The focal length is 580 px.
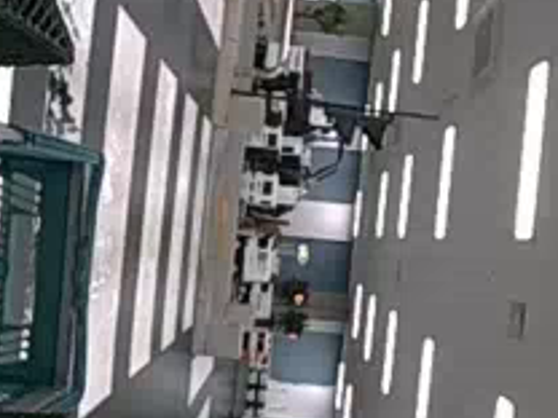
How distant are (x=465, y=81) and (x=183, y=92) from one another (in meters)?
3.088

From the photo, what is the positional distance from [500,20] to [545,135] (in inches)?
70.26

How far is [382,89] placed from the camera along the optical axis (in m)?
12.520

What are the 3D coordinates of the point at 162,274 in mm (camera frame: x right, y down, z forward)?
(-954, 544, 4776)

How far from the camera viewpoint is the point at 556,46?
4.011m

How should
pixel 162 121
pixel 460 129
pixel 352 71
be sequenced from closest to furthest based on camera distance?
pixel 162 121 < pixel 460 129 < pixel 352 71

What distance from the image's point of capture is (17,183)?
46.3 centimetres

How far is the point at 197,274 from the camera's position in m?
6.508

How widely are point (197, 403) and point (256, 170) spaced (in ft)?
12.438

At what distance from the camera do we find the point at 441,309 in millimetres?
6197

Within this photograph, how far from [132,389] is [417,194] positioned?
5.076 meters

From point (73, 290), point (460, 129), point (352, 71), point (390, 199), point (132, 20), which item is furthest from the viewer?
point (352, 71)

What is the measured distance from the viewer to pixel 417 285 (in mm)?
7493

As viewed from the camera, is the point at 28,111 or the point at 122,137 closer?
the point at 28,111

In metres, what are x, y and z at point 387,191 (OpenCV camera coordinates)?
(1.943, -0.302, 10.401)

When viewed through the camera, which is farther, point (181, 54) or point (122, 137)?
point (181, 54)

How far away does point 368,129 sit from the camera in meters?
6.534

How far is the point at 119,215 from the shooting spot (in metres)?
3.506

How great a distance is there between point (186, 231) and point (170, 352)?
1155 mm

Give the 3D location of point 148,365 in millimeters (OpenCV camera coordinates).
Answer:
(-1030, 1249, 4575)

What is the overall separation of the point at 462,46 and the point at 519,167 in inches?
98.22

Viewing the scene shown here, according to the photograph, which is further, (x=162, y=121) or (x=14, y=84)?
(x=162, y=121)

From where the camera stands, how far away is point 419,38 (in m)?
8.895
